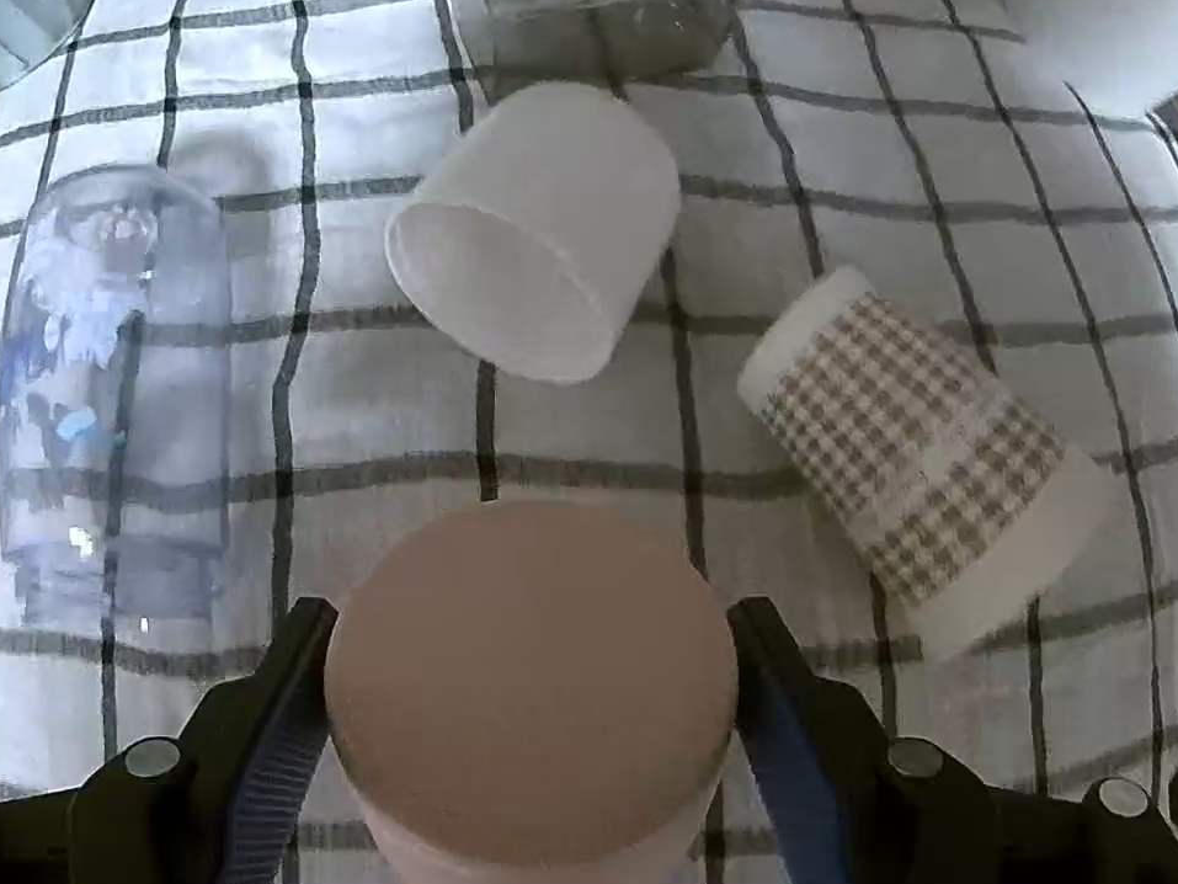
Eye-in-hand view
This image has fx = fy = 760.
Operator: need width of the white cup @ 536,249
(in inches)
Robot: Around 2.4 in.
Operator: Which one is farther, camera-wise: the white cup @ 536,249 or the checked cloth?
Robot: The checked cloth.
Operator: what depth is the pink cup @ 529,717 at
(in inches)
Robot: Around 3.5 in.
